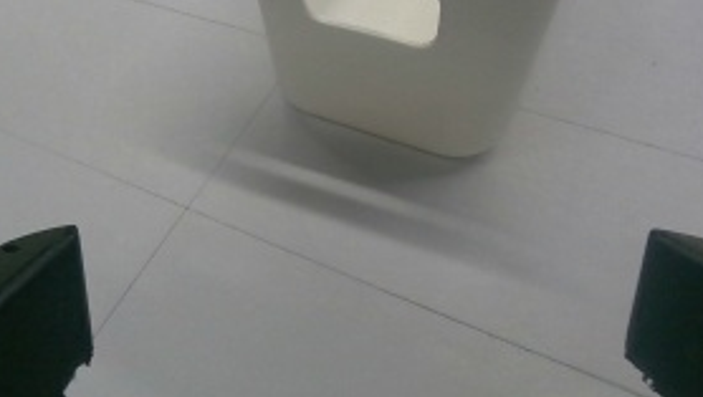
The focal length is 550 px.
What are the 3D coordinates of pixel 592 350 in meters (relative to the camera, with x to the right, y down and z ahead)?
(0.071, 0.045, 0.167)

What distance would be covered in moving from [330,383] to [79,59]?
18.4 centimetres

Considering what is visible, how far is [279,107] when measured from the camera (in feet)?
0.731

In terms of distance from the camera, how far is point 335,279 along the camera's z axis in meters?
0.180

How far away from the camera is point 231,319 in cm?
17.3

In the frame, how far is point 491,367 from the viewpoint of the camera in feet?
0.539

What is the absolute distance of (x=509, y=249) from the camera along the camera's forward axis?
186 mm

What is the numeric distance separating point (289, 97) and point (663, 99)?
144 mm

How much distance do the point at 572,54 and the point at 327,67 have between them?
113 millimetres

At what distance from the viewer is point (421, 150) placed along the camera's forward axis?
209 millimetres

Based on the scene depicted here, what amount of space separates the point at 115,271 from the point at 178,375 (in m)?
0.045

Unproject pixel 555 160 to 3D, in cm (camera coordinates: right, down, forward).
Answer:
(7.3, -1.4, 20.6)

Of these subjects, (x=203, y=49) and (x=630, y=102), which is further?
(x=203, y=49)

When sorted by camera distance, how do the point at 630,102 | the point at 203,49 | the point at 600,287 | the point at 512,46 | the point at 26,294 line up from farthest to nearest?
the point at 203,49 → the point at 630,102 → the point at 600,287 → the point at 512,46 → the point at 26,294

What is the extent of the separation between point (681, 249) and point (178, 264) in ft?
0.485

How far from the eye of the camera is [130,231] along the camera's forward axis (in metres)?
0.191

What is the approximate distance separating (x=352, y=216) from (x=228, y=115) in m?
0.070

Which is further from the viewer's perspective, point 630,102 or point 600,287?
point 630,102

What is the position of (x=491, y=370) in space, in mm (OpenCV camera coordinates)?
(41, 51, 164)

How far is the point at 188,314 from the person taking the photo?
173 mm

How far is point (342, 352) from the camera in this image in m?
0.167

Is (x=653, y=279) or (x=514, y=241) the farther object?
(x=514, y=241)

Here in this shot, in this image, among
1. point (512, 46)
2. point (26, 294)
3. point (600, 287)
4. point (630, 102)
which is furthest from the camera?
point (630, 102)
